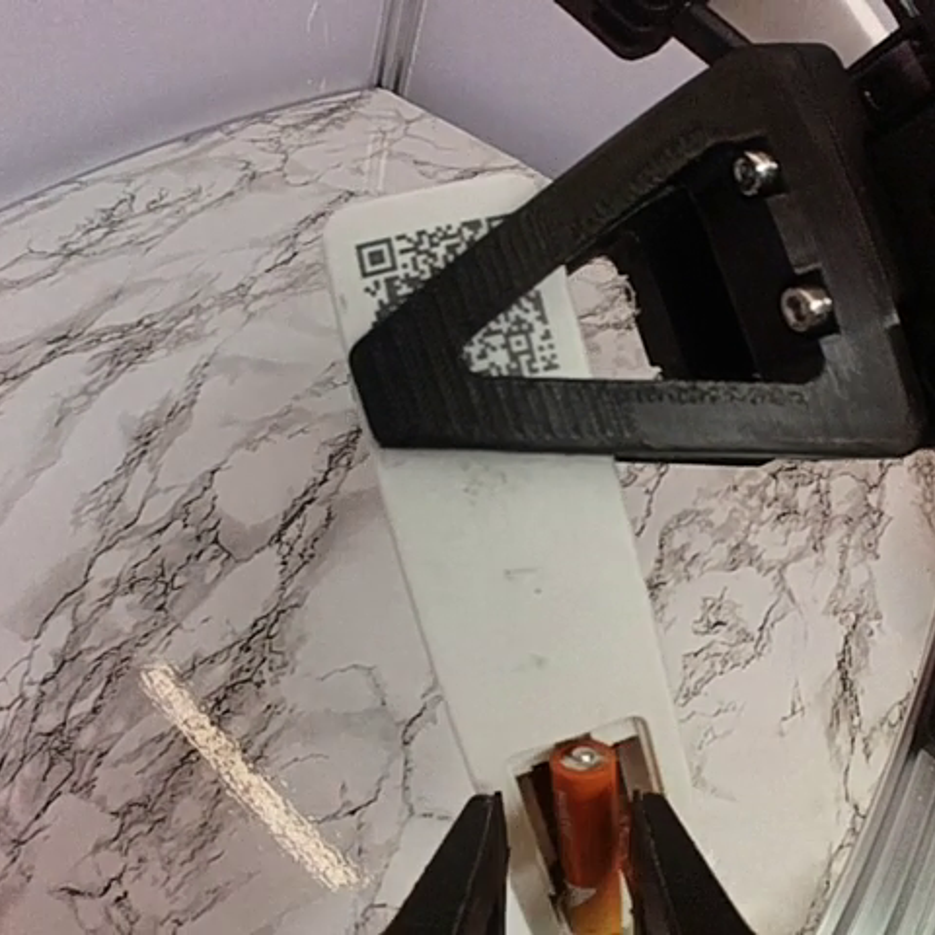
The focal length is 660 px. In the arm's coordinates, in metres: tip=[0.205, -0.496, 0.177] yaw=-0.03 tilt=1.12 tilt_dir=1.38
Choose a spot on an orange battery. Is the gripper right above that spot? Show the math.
Orange battery: pixel (585, 828)
Spot straight below the gripper: (568, 823)
Gap right in the image ≈ 0.003 m
Gap up in the image ≈ -0.001 m
Image right, in the arm's axes = (cos(yaw), sin(yaw)) = (cos(-0.03), sin(-0.03)) = (1.000, -0.030)
Image up, in the arm's axes = (-sin(yaw), cos(yaw)) = (0.030, 1.000)
Move = gap right × image right + gap up × image up = 0.003 × (1.000, -0.030) + (-0.001) × (0.030, 1.000) = (0.003, -0.001) m
New position = tip + move = (0.205, -0.496) + (0.003, -0.001) = (0.208, -0.497) m
Length of the move = √(0.003² + (-0.001)²) = 0.003 m
Lined up (within 0.02 m)? 0.003 < 0.02, so yes
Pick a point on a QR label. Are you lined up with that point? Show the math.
QR label: pixel (408, 260)
Spot straight below the gripper: (568, 823)
Gap right in the image ≈ -0.037 m
Gap up in the image ≈ 0.064 m
Image right, in the arm's axes = (cos(yaw), sin(yaw)) = (cos(-0.03), sin(-0.03)) = (1.000, -0.030)
Image up, in the arm's axes = (-sin(yaw), cos(yaw)) = (0.030, 1.000)
Move = gap right × image right + gap up × image up = -0.037 × (1.000, -0.030) + 0.064 × (0.030, 1.000) = (-0.035, 0.065) m
New position = tip + move = (0.205, -0.496) + (-0.035, 0.065) = (0.170, -0.431) m
Length of the move = √((-0.035)² + 0.065²) = 0.074 m
Lined up (within 0.02 m)? 0.074 ≥ 0.02, so no
